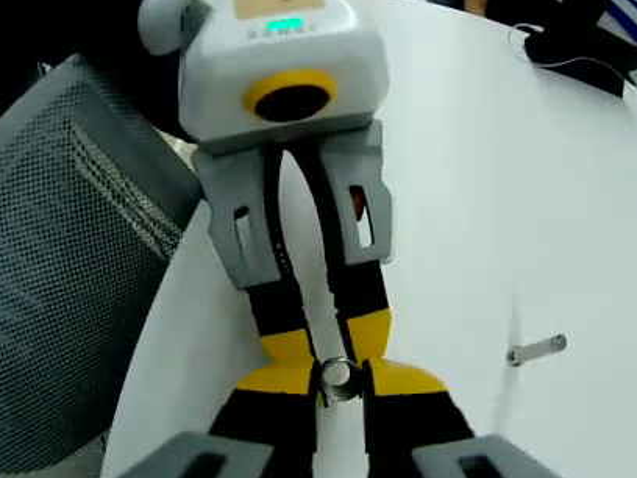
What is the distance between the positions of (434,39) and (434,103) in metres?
0.164

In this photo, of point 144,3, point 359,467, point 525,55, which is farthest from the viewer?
point 525,55

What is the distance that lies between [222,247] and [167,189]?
0.150m

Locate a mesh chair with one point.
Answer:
(41, 272)

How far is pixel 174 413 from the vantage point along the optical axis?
19.4cm

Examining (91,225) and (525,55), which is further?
(525,55)

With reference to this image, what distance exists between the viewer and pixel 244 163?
0.132m

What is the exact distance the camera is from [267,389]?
3.26 inches

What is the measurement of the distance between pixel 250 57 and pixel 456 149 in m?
0.276

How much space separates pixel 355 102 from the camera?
0.104 metres

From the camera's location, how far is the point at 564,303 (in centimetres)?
22.2

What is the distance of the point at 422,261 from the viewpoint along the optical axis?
0.244 metres

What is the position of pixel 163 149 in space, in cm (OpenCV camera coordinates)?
(-12.6, -6.8, 23.6)

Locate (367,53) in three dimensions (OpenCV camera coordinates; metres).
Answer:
(0.013, -0.050, 0.078)

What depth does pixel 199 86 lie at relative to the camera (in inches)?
3.06

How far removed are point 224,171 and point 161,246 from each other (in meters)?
0.164

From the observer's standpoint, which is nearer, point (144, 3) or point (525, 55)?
point (144, 3)

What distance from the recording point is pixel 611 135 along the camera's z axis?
0.320 meters
